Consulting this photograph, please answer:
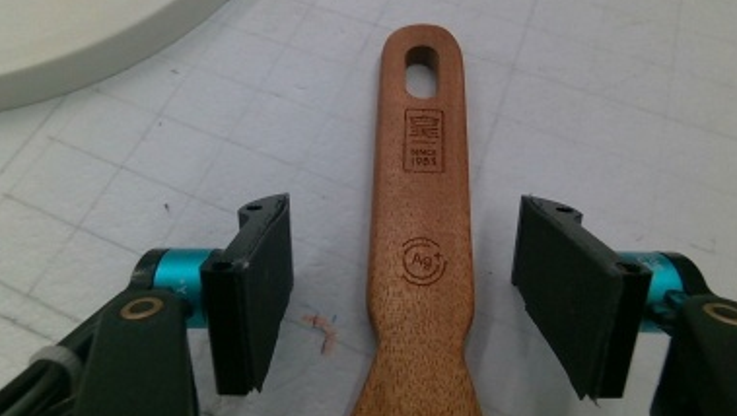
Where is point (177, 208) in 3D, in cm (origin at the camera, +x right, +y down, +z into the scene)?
(-5.2, 0.0, 11.4)

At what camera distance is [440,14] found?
0.145 m

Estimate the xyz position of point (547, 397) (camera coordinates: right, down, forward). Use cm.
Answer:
(4.1, 4.4, 9.8)

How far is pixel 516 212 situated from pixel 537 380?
0.140 ft

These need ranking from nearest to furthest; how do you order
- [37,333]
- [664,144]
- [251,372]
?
1. [251,372]
2. [37,333]
3. [664,144]

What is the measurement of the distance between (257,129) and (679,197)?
122mm

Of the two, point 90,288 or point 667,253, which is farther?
point 90,288

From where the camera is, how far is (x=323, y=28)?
14.1cm

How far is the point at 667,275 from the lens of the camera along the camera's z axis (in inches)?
2.85

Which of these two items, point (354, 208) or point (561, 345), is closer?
point (561, 345)

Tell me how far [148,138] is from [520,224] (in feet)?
0.345

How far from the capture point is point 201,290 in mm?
71

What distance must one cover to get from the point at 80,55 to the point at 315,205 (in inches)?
3.28

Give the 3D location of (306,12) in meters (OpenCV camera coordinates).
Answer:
(-0.021, -0.067, 0.144)

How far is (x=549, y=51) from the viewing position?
139 millimetres

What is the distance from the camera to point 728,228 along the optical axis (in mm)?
115

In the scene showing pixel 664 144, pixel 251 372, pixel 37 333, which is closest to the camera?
pixel 251 372

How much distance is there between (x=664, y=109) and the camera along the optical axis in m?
0.131

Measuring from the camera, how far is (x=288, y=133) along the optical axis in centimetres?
12.5

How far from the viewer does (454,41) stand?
12.9cm

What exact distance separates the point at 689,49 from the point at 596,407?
0.398 ft

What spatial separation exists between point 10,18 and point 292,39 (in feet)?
0.276

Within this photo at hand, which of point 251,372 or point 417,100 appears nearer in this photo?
point 251,372
